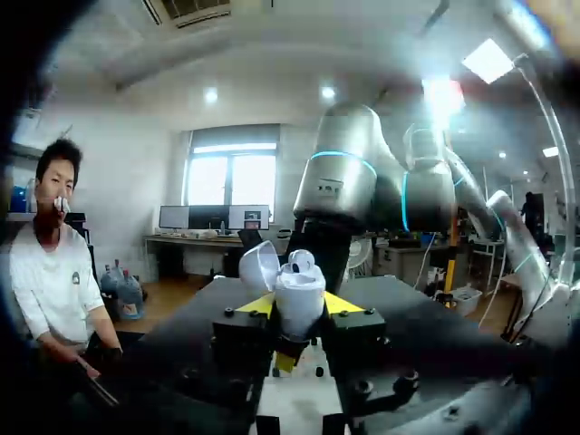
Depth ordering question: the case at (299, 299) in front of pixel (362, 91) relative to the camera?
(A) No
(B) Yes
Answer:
(B) Yes
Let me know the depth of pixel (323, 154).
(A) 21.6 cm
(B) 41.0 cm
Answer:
(A) 21.6 cm
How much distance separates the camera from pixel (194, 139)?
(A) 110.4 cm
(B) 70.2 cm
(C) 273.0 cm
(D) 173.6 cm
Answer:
(C) 273.0 cm
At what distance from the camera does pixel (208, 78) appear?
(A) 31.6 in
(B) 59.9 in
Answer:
(B) 59.9 in
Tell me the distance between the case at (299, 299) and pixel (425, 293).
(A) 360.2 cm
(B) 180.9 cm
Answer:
(B) 180.9 cm
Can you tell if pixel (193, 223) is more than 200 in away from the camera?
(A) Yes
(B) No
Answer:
(B) No
